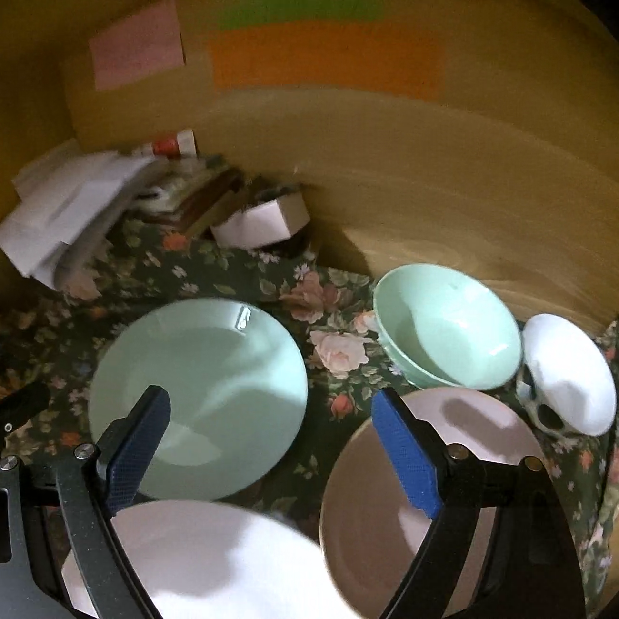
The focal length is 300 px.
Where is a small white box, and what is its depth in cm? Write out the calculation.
Location: (264, 224)
Edge pixels: (254, 206), (268, 246)
Size in the image = √((268 - 254)² + (246 - 206)²) = 42 px
Real size ≈ 3.6 cm
Depth = focal length · real size / size in the image = 300 · 3.6 / 42 = 25.7 cm
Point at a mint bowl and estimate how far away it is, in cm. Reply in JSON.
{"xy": [444, 329], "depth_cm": 25.7}
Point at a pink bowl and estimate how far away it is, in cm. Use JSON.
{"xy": [377, 522], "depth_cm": 14.3}
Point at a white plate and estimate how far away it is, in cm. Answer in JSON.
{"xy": [202, 562], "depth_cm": 13.5}
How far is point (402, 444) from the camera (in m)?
0.080
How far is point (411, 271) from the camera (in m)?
0.262
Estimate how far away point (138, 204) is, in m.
0.221
